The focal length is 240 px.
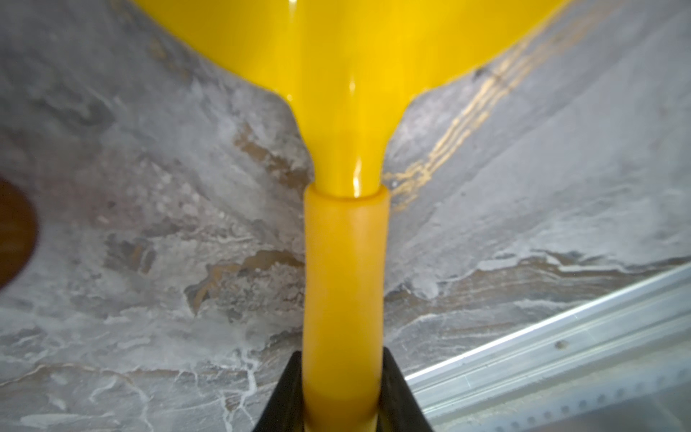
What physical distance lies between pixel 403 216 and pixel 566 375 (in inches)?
6.17

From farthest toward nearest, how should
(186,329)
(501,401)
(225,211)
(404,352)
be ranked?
(501,401)
(404,352)
(186,329)
(225,211)

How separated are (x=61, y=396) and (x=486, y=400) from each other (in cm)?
21.9

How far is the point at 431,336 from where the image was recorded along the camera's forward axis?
10.5 centimetres

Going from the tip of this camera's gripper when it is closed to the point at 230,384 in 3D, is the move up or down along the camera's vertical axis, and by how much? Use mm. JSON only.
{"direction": "down", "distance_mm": 20}

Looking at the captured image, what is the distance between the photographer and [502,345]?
11.5 cm

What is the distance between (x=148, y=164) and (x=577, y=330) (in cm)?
17.7

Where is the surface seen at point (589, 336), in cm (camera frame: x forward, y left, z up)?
(11.8, -12.3, -5.3)

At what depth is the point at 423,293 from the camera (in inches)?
3.49

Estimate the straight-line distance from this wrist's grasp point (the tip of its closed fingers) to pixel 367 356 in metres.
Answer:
0.036

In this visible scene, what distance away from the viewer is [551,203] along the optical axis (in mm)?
71

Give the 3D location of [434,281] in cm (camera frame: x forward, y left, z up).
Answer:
(8.6, -3.4, -2.0)

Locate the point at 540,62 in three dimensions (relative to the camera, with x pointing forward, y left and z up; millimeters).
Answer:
(51, -42, 31)

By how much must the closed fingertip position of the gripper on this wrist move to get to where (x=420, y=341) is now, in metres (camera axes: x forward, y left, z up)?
(0.011, -0.036, 0.001)

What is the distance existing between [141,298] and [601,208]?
5.77 inches

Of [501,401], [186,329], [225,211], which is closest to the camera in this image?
[225,211]

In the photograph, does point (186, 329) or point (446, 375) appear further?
point (446, 375)

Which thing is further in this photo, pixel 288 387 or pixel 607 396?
pixel 607 396

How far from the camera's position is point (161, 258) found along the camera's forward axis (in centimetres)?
7.0

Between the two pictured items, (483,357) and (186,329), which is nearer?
(186,329)

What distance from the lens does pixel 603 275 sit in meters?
0.093

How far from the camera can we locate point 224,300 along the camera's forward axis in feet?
0.267

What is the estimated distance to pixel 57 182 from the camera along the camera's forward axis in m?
0.056

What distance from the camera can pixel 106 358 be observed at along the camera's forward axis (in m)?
0.093

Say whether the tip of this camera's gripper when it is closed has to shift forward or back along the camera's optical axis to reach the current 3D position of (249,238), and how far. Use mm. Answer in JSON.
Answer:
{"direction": "back", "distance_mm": 26}

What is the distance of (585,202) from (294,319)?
10.1cm
